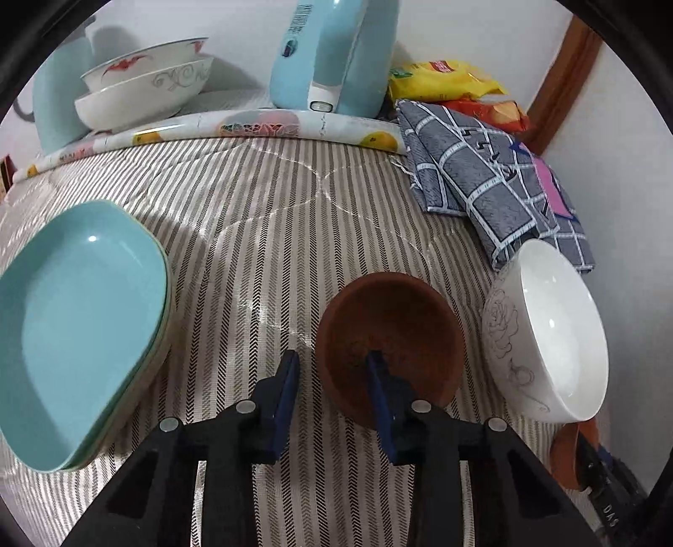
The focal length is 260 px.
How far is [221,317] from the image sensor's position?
0.130 meters

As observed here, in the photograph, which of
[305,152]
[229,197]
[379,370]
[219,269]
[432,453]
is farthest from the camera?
[305,152]

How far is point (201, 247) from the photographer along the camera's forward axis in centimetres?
14.7

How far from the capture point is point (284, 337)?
5.18 inches

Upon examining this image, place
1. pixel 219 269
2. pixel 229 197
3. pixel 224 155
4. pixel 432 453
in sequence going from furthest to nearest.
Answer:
pixel 224 155 > pixel 229 197 > pixel 219 269 > pixel 432 453

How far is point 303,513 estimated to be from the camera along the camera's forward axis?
3.49 inches

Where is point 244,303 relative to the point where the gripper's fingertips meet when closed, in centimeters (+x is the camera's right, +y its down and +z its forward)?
(-4.8, -2.9, 0.5)

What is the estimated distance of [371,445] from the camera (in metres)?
0.112

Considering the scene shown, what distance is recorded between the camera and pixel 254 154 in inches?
7.98

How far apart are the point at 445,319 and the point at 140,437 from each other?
0.547ft

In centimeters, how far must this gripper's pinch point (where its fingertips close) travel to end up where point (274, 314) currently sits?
3.9

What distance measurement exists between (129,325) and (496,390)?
0.729ft

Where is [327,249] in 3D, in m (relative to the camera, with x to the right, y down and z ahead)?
(-0.003, -0.027, 0.165)

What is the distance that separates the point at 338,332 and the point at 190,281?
0.092 meters

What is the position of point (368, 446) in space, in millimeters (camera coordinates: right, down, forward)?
(18, 76, 112)

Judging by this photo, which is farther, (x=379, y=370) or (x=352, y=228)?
(x=352, y=228)

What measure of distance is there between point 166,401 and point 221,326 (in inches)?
1.99

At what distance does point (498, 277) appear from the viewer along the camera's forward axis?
13.5cm

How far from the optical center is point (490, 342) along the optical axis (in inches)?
4.87

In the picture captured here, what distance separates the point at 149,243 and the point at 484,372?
0.687ft

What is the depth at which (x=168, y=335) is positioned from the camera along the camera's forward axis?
0.094m

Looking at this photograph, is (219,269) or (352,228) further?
(352,228)

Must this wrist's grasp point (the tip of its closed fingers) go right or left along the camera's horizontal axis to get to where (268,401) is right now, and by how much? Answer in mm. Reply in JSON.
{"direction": "left", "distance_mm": 22}

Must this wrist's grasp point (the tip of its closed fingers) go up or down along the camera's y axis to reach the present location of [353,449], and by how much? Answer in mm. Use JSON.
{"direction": "down", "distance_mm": 42}

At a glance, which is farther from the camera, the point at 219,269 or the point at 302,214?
the point at 302,214

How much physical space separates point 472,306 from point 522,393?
0.081 metres

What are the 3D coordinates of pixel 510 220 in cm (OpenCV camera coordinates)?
(12.4, -5.0, 14.4)
